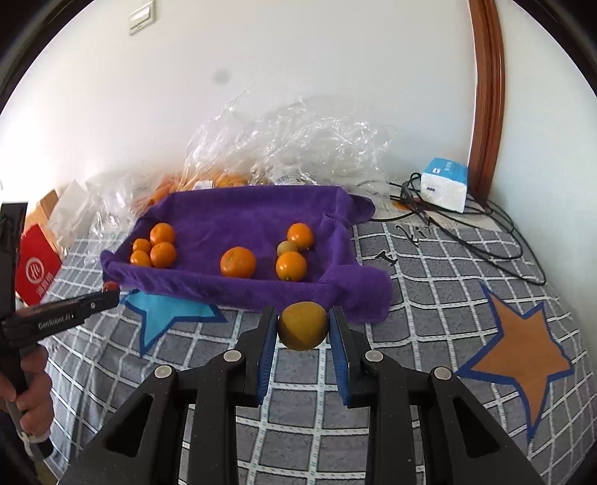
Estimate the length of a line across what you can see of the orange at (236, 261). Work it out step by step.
True size: about 4.0 cm
Edges: (220, 261), (256, 263)
Size in the image = sqrt((256 - 220)^2 + (263 - 261)^2) = 36 px
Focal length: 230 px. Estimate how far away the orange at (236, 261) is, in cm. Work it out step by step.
Depth = focal length * true size / size in the image = 230 * 4.0 / 36 = 25.6 cm
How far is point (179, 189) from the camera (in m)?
0.44
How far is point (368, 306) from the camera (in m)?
0.20
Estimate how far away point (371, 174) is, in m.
0.40
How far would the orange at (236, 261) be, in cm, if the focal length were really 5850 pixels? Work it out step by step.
Depth = focal length * true size / size in the image = 5850 * 4.0 / 36 = 650.0 cm
